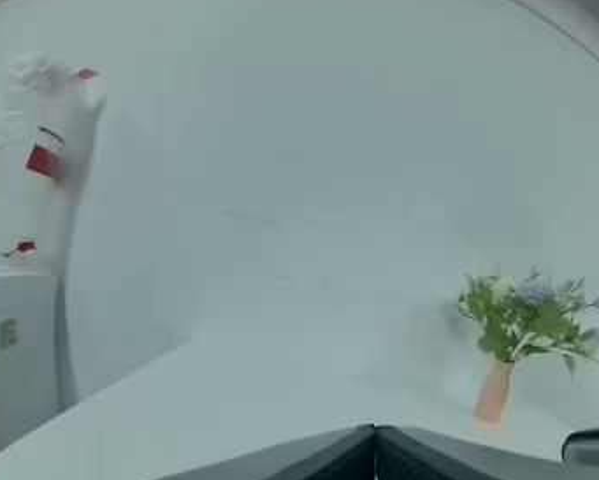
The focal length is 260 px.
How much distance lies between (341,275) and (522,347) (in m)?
0.42

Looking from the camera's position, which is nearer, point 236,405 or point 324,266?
point 236,405

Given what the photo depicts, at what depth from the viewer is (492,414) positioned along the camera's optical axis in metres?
0.35

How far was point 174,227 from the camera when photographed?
640 millimetres

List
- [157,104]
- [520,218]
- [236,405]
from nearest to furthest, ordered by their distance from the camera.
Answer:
1. [236,405]
2. [520,218]
3. [157,104]

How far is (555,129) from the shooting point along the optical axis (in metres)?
0.58

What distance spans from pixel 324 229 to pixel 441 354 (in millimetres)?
417

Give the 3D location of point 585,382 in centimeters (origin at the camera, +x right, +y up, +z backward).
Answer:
(91.3, -43.4, -45.1)

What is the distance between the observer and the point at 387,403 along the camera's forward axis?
16.69 inches

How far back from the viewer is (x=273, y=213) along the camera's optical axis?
61.9 cm

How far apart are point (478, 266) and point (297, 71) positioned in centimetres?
68.0

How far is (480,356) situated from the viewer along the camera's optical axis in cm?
52.1

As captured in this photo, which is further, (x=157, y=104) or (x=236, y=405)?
(x=157, y=104)

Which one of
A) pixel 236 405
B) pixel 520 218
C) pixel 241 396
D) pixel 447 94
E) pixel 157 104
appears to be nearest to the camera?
pixel 236 405

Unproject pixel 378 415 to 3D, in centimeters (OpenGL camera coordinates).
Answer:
(12.4, -30.1, -37.5)

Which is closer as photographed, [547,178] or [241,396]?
[241,396]

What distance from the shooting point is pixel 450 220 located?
57.5 cm

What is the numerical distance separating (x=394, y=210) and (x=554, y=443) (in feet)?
2.03

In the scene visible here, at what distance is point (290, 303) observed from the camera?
1.931 ft

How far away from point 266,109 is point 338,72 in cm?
20.6

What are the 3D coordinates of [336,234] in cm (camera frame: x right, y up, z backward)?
(8.1, 1.3, -59.8)

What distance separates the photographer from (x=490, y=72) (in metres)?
0.62

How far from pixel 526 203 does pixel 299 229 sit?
2.010 feet
